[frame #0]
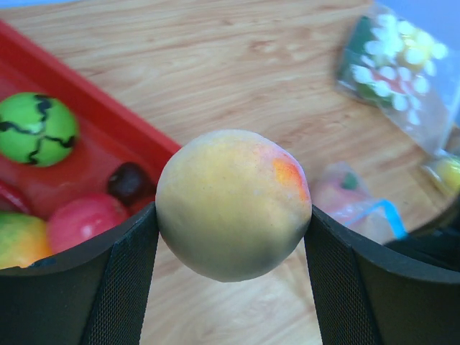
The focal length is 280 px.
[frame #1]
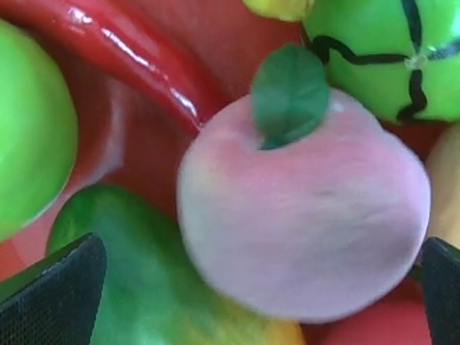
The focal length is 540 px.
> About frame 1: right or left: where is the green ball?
right
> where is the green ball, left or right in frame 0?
left
